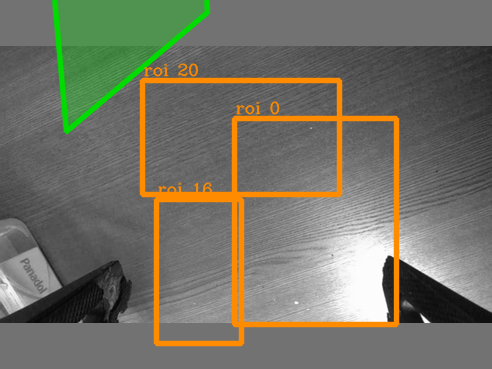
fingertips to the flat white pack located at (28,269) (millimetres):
336
